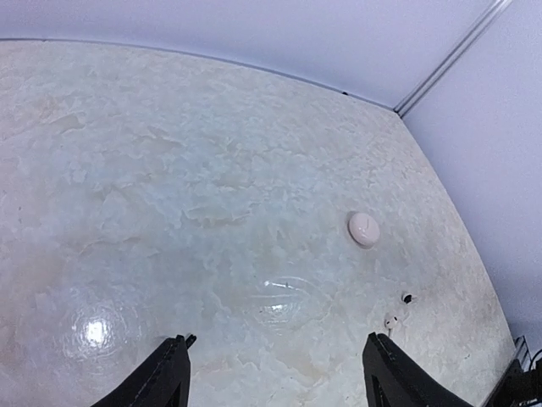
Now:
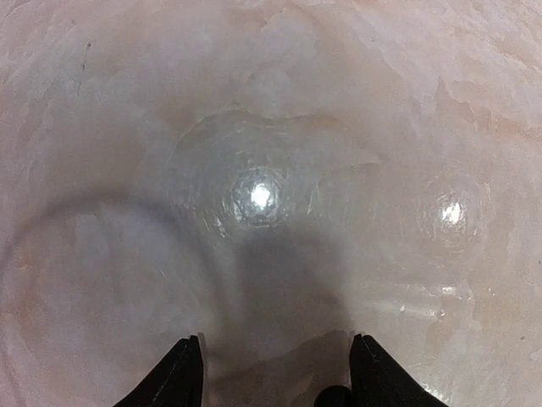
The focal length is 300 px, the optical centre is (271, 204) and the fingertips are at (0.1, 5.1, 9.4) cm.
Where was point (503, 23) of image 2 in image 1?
[220, 168]
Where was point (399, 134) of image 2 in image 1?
[165, 239]
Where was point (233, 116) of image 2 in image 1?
[99, 243]
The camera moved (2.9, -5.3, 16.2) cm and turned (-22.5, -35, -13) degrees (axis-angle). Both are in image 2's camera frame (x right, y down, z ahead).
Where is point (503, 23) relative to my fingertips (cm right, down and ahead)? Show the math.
Match in image 1: (220, 168)
Lens distortion: too large to triangulate
Depth ≈ 11.6 cm
Right of the camera ≈ 13.7 cm
Down from the camera ≈ -10.7 cm
Offset = (right, down, depth) − fingertips = (13.7, -10.7, 11.6) − (0.1, 5.1, 9.4) = (13.6, -15.8, 2.2) cm
Would closing now pinch that exact spot? no
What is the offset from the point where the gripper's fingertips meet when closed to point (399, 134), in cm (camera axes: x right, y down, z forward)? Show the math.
Match in image 1: (165, 239)
Lens distortion: too large to triangulate
Depth ≈ 10.8 cm
Right of the camera ≈ 5.0 cm
Down from the camera ≈ -2.7 cm
Offset = (right, down, depth) − fingertips = (5.0, -2.7, 10.8) − (0.1, 5.1, 9.4) = (4.9, -7.8, 1.4) cm
Would closing now pinch that exact spot? no
